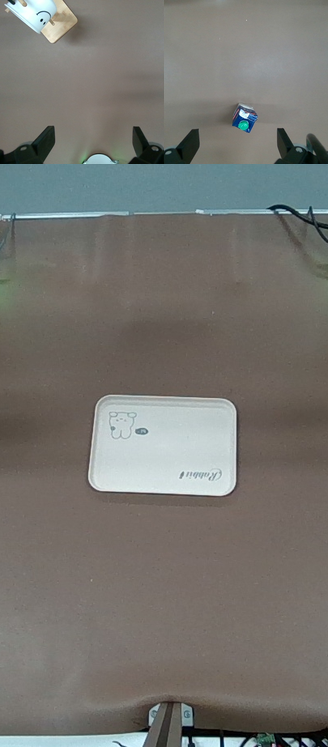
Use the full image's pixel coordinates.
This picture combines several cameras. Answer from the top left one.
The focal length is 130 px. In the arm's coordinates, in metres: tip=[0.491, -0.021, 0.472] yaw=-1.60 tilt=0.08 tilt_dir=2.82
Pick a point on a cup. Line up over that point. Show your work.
Cup: at (36, 13)
Going straight down, the gripper lands at: (102, 80)
Offset right in the picture ≈ -0.153 m
Offset up in the picture ≈ 0.210 m
Picture right, in the arm's axes = (cos(yaw), sin(yaw)) = (cos(-1.60), sin(-1.60)) = (-0.029, -1.000)
Picture up, in the arm's axes = (-sin(yaw), cos(yaw)) = (1.000, -0.029)
Move = offset right * picture right + offset up * picture up = -0.153 * (-0.029, -1.000) + 0.210 * (1.000, -0.029) = (0.214, 0.147) m
Target = tip + move = (0.491, -0.021) + (0.214, 0.147) = (0.705, 0.126) m
Distance to move = sqrt(0.214^2 + 0.147^2) = 0.260 m
Already lined up (within 0.02 m)? 0.260 >= 0.02, so no
